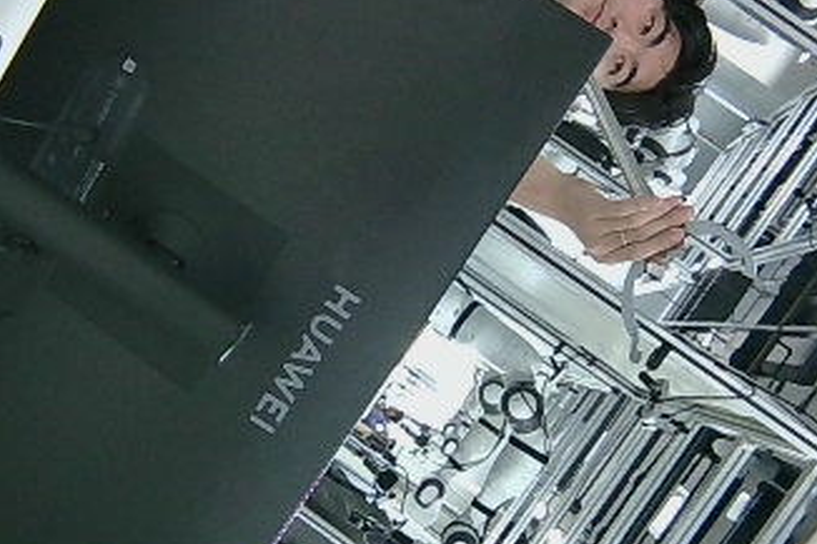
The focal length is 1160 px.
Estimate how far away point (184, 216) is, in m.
0.737
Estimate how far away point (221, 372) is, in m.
0.740
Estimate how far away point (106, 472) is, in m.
0.765
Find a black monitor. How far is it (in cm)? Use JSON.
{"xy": [329, 88], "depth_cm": 71.3}
